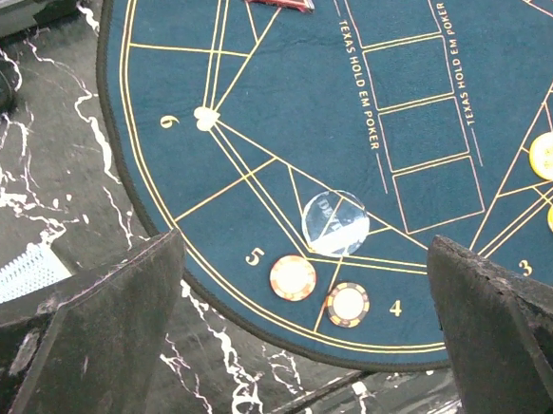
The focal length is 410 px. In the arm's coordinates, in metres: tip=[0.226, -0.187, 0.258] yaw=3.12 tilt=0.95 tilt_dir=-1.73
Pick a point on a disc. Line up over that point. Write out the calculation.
Disc: at (348, 299)
Where the gripper would land: (259, 225)
Offset right in the picture: about 0.083 m
Offset up in the picture: about -0.070 m
Picture right, in the arm's axes = (cos(yaw), sin(yaw)) = (cos(3.12), sin(3.12)) = (-1.000, 0.022)
Picture up, in the arm's axes = (-sin(yaw), cos(yaw)) = (-0.022, -1.000)
Move = offset right * picture right + offset up * picture up = 0.083 * (-1.000, 0.022) + (-0.070) * (-0.022, -1.000) = (-0.081, 0.072) m
Goal = tip + move = (0.226, -0.187) + (-0.081, 0.072) = (0.145, -0.115) m
Length of the move = sqrt((-0.081)^2 + 0.072^2) = 0.108 m
Lined up before the move (within 0.02 m)? 0.108 >= 0.02, so no
